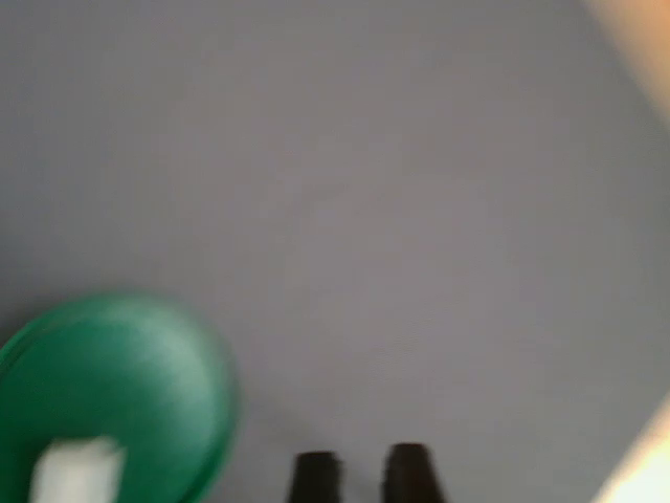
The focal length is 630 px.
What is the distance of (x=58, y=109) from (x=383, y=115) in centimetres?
12.0

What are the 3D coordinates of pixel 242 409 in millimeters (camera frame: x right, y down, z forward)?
(-36, 61, 247)

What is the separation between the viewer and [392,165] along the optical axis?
25.8 cm

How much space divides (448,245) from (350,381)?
7.0 cm

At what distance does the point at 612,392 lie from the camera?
0.972ft

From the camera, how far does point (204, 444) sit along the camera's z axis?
233 millimetres

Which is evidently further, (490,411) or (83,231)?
(490,411)

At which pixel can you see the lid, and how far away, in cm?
(127, 367), 22.5 cm

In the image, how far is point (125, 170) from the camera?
0.228 m

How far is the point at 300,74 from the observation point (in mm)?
244

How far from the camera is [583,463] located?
0.294 m

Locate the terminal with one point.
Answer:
(73, 471)

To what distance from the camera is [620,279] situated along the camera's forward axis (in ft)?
0.963

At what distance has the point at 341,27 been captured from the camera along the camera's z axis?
247 millimetres

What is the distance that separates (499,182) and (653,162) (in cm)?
8.0

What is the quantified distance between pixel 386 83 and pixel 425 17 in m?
0.031

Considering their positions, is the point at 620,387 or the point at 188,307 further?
the point at 620,387

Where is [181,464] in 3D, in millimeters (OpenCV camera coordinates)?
(-55, 77, 231)
